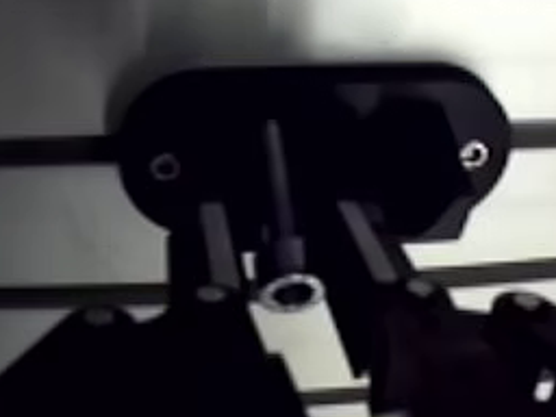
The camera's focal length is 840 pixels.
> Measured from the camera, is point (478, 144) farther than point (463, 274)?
No
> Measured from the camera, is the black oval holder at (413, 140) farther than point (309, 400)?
No
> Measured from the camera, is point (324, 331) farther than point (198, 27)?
Yes
